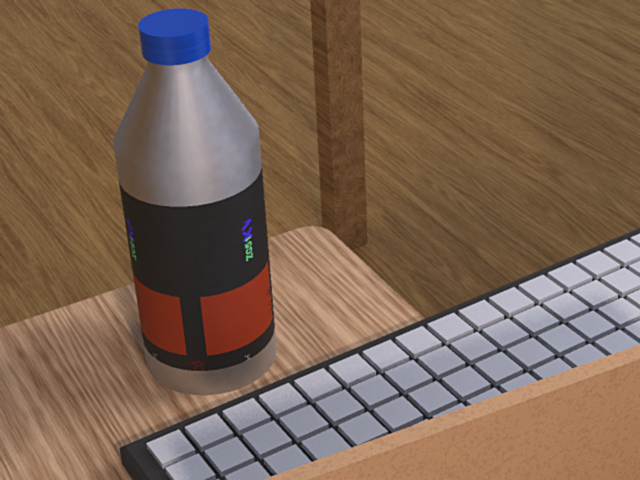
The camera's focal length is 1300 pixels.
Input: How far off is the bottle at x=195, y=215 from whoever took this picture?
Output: 0.568 metres
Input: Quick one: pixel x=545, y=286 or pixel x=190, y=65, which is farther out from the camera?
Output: pixel x=545, y=286
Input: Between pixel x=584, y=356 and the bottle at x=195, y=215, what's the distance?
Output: 0.195 metres
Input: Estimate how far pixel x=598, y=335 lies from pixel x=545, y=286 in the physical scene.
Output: 0.046 metres
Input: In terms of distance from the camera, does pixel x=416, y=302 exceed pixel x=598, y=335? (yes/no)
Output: yes
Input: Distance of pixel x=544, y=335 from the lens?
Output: 0.623 metres
